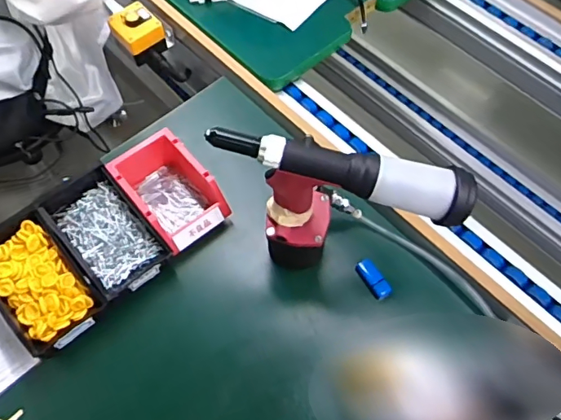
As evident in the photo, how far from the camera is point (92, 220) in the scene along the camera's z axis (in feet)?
2.246

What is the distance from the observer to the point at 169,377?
2.118ft

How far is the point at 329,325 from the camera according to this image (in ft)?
2.261

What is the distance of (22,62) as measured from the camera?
80.9 cm

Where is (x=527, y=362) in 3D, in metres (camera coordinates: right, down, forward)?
(0.320, 0.198, 0.633)

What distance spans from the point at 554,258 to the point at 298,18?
83.0 cm

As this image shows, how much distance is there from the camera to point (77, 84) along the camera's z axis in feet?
3.129

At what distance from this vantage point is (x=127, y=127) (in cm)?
173.2

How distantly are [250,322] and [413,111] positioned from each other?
817mm

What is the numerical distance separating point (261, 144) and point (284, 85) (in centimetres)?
36.8

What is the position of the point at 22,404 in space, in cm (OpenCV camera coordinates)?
(-32.4, 24.4, 61.4)

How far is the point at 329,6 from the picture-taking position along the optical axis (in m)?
0.934

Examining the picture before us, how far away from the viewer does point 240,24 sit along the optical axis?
0.937 metres

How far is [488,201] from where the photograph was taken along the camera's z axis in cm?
124.5

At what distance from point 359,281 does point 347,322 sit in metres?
0.061

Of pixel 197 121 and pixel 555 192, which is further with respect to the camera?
pixel 555 192

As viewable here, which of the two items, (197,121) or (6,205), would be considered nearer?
(197,121)

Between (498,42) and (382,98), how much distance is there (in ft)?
1.284

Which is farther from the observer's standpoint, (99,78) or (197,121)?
(99,78)

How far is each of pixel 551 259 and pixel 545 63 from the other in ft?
1.715

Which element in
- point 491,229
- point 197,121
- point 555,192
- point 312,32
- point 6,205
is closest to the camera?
point 197,121

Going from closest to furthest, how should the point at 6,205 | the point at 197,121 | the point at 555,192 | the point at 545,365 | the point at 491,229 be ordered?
the point at 545,365, the point at 197,121, the point at 555,192, the point at 491,229, the point at 6,205

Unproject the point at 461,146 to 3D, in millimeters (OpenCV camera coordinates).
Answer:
(453, -158, 1221)
